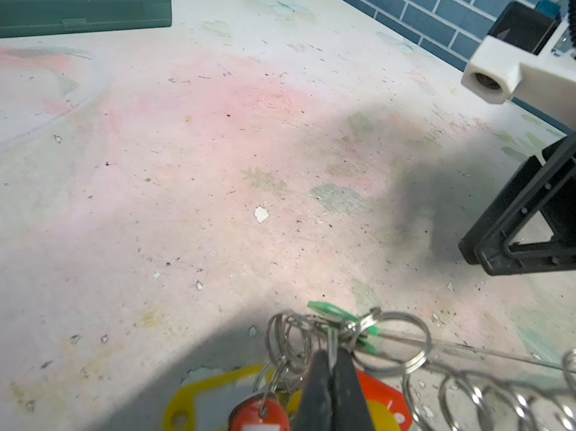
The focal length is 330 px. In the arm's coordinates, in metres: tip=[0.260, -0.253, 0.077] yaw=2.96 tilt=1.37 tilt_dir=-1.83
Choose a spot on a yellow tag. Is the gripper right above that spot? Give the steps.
Yellow tag: at (209, 401)
Going straight down, the gripper lands: below the picture
Offset right in the picture: about -0.028 m
Offset up in the picture: about 0.008 m
Picture right, in the arm's axes = (cos(yaw), sin(yaw)) = (cos(2.96), sin(2.96)) = (-0.984, 0.181)
Picture up, in the arm's axes = (-sin(yaw), cos(yaw)) = (-0.181, -0.984)
Move = offset right * picture right + offset up * picture up = -0.028 * (-0.984, 0.181) + 0.008 * (-0.181, -0.984) = (0.026, -0.013) m
Target = tip + move = (0.260, -0.253) + (0.026, -0.013) = (0.286, -0.266) m
Length of the move = sqrt(0.026^2 + (-0.013)^2) = 0.029 m
Lined up (within 0.02 m)? 0.029 >= 0.02, so no
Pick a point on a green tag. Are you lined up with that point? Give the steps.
Green tag: at (339, 315)
Going straight down, the gripper lands: below the picture
Offset right in the picture: about 0.031 m
Offset up in the picture: about 0.054 m
Picture right, in the arm's axes = (cos(yaw), sin(yaw)) = (cos(2.96), sin(2.96)) = (-0.984, 0.181)
Picture up, in the arm's axes = (-sin(yaw), cos(yaw)) = (-0.181, -0.984)
Move = offset right * picture right + offset up * picture up = 0.031 * (-0.984, 0.181) + 0.054 * (-0.181, -0.984) = (-0.040, -0.048) m
Target = tip + move = (0.260, -0.253) + (-0.040, -0.048) = (0.220, -0.301) m
Length of the move = sqrt((-0.040)^2 + (-0.048)^2) = 0.062 m
Lined up (within 0.02 m)? 0.062 >= 0.02, so no
